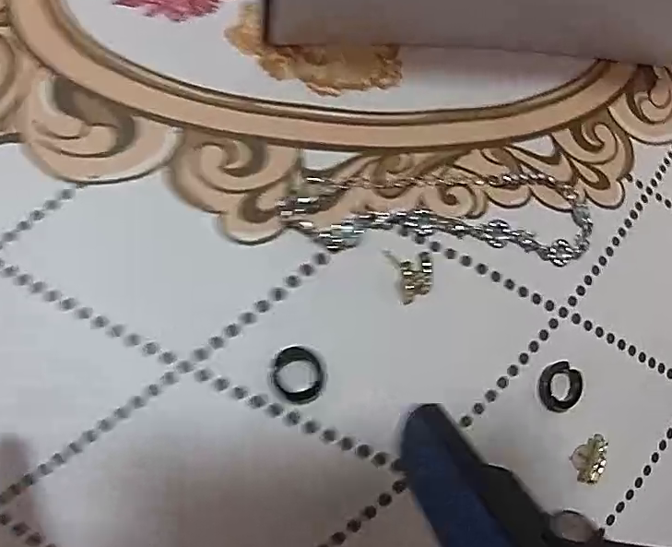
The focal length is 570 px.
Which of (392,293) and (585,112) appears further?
(585,112)

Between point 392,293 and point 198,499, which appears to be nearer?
point 198,499

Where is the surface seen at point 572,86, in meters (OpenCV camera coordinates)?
(0.087, -0.063, 0.181)

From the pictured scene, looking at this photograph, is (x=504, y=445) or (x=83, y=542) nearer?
(x=83, y=542)

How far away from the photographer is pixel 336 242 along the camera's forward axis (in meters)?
0.15

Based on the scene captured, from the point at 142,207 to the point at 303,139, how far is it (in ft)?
0.16

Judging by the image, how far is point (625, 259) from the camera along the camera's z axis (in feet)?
0.54

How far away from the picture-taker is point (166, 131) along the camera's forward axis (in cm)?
14.8

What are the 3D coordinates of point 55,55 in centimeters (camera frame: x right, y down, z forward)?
(-8.3, -6.8, 14.9)

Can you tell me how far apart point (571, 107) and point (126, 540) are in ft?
0.61

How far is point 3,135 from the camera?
0.454 ft

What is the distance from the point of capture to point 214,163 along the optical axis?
0.485 ft

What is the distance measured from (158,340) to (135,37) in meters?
0.09

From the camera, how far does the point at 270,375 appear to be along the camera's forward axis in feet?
0.44

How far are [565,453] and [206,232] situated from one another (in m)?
0.12

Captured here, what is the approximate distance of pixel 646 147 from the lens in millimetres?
181

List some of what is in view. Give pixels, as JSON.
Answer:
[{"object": "thin silver chain", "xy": [455, 226]}]

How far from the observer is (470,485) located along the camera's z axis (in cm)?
9.1
